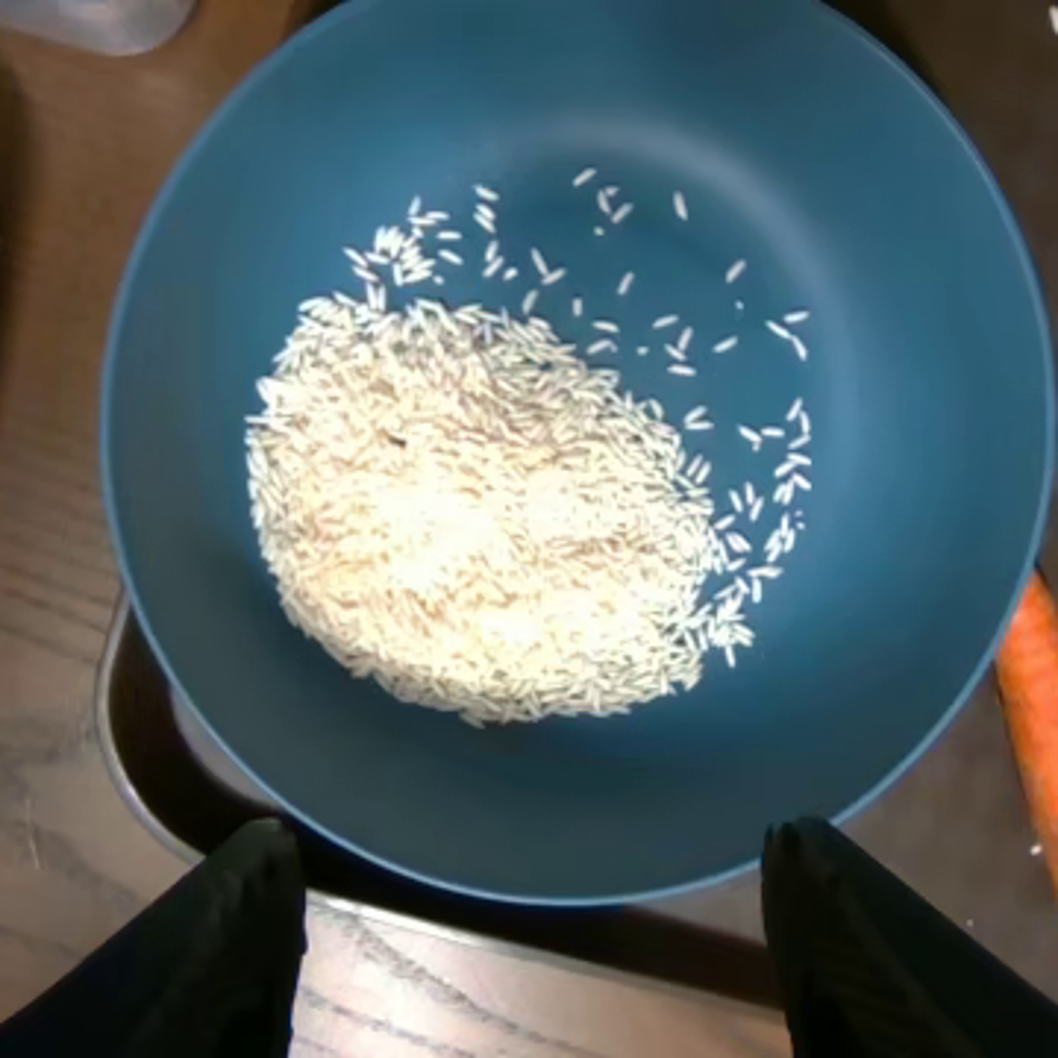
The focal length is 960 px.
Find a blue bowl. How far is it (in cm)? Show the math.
Position in the image: (727, 101)
Endpoints: (104, 452), (1050, 452)
Size in the image = 1050 − 104 = 946 px
Real size ≈ 19.8 cm
Distance from the camera = focal length × real size / size in the image = 960 × 19.8 / 946 = 20.1 cm
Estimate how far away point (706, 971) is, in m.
0.273
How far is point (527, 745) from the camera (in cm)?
24.7
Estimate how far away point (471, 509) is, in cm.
23.6
